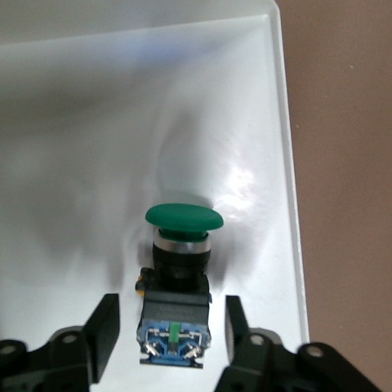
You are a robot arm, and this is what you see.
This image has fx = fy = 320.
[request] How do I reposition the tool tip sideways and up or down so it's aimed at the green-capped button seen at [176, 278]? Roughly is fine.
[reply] 0 cm right, 2 cm up
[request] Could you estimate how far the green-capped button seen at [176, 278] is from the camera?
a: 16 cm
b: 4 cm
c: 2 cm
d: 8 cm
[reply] a
